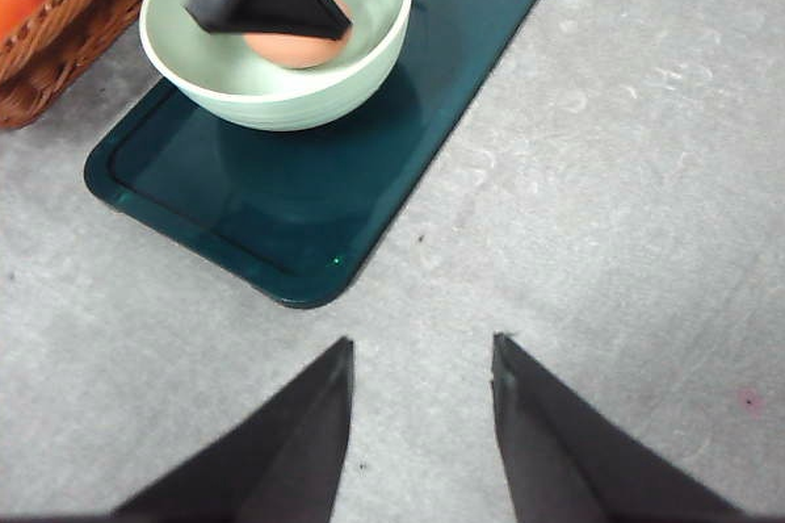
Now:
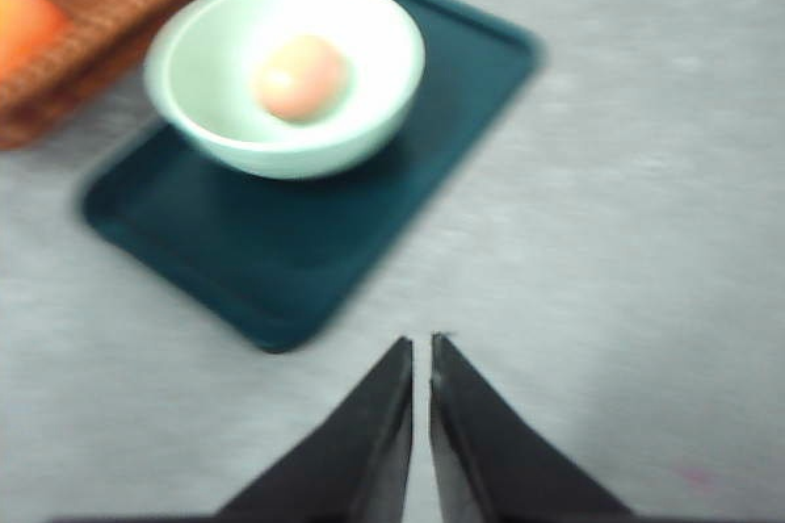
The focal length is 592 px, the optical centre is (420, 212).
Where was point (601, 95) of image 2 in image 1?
[614, 8]
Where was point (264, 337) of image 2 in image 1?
[288, 294]
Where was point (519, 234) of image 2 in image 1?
[536, 166]
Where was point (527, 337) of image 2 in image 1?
[551, 269]
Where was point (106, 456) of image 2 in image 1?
[149, 421]
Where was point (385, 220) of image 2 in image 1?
[397, 164]
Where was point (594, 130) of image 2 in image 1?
[607, 47]
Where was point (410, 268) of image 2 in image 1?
[427, 211]
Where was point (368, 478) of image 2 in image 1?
on the gripper
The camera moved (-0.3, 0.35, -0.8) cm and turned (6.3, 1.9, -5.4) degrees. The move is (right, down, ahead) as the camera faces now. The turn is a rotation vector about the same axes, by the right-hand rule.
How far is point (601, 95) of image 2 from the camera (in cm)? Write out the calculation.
Match in image 1: (614, 8)
Lens distortion: small
With the camera's turn undone = (614, 8) rotated by (-6.3, -1.9, 5.4) degrees = (602, 97)
Parallax in y = 97 − 95 = 2 px, too small to triangulate
Depth by eye ≈ 39.0 cm
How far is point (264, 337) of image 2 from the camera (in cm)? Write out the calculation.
Match in image 1: (288, 294)
Lens distortion: small
With the camera's turn undone = (288, 294) rotated by (-6.3, -1.9, 5.4) degrees = (254, 348)
Parallax in y = 348 − 337 = 11 px
Pixels from centre = 348 − 212 = 136 px
Depth = (focal length × move down − pixels from centre × move ahead) ÷ parallax = (592 × 0.35 − 136 × (-0.8)) ÷ 11 = (207.2 − (-108.8)) ÷ 11 = 316 ÷ 11 = 28.7 cm
